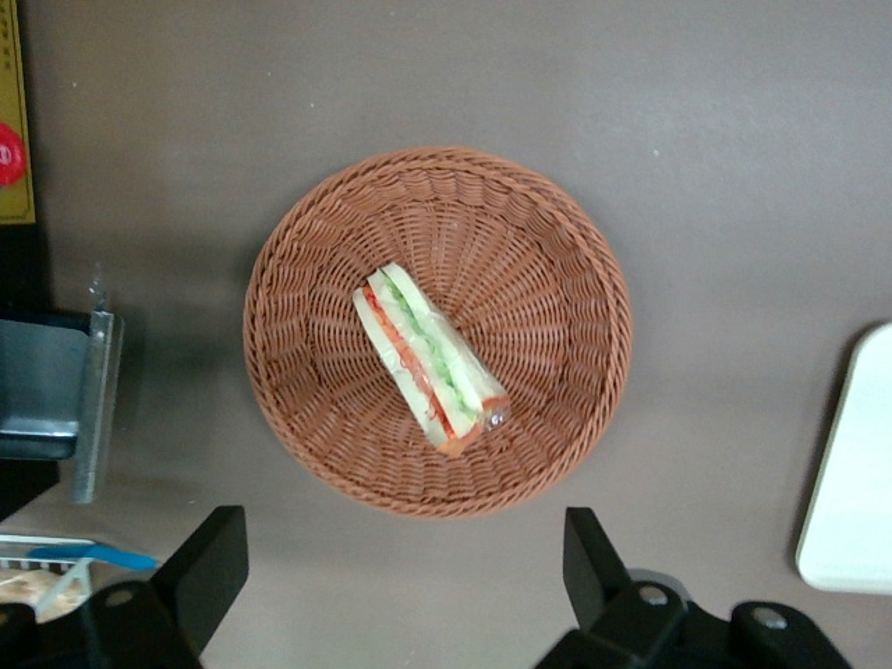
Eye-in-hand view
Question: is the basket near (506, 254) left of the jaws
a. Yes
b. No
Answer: b.

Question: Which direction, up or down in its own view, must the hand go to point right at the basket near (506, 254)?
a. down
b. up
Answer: b.

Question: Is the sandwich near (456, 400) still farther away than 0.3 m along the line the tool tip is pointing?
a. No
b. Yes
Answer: a.

